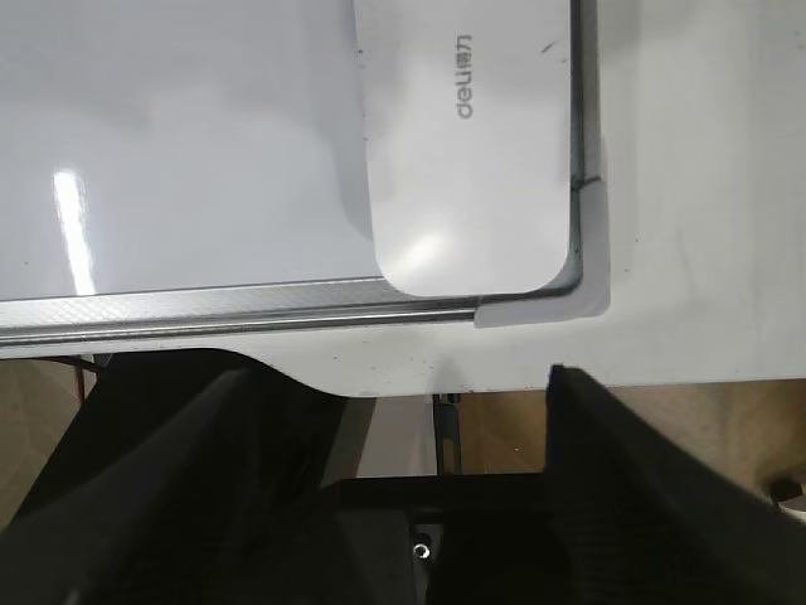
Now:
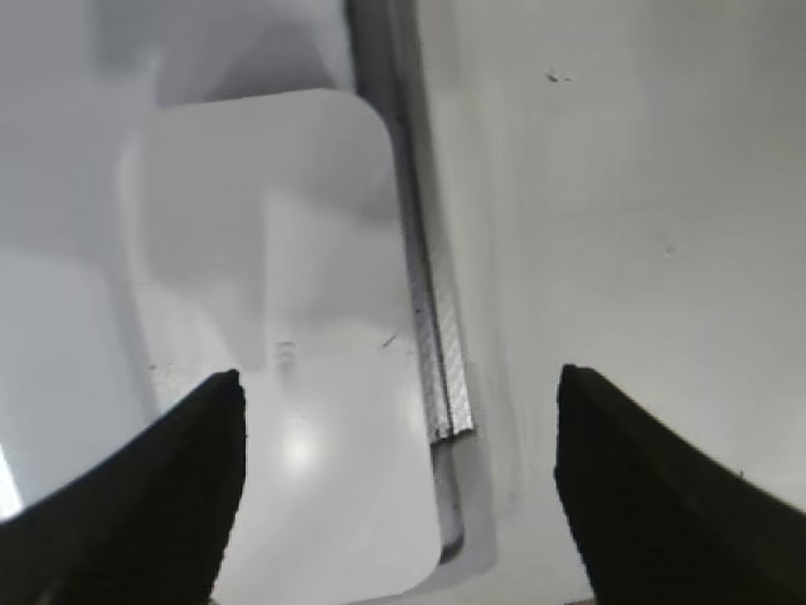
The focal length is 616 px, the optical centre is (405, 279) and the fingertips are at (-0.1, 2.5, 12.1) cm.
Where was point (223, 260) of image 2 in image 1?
out of view
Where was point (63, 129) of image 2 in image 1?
out of view
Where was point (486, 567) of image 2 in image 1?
[597, 308]
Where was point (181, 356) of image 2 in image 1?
[383, 42]
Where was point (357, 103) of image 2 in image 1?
out of view
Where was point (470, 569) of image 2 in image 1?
[582, 307]
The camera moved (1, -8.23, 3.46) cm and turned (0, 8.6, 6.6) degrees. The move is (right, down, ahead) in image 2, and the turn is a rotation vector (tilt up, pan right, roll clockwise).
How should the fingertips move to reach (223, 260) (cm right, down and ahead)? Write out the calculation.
Same point in image 1: out of view, so can't triangulate
Estimated depth ≈ 13.8 cm
Right of the camera = (x - centre x) × depth / focal length = (223 - 405) × 13.8 / 616 = -4.1 cm
Down from the camera = (y - centre y) × depth / focal length = (260 - 279) × 13.8 / 616 = -0.4 cm
From the fingertips = (right, down, depth) - fingertips = (-4.1, -0.4, 13.8) - (-0.1, 2.5, 12.1) = (-4.0, -2.9, 1.7) cm
Between the fingers? no
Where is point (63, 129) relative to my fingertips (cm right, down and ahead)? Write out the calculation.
Same point in image 1: out of view, so can't triangulate
Estimated depth ≈ 15.8 cm
Right of the camera = (x - centre x) × depth / focal length = (63 - 405) × 15.8 / 616 = -8.8 cm
Down from the camera = (y - centre y) × depth / focal length = (129 - 279) × 15.8 / 616 = -3.8 cm
From the fingertips = (right, down, depth) - fingertips = (-8.8, -3.8, 15.8) - (-0.1, 2.5, 12.1) = (-8.7, -6.3, 3.7) cm
Between the fingers? no
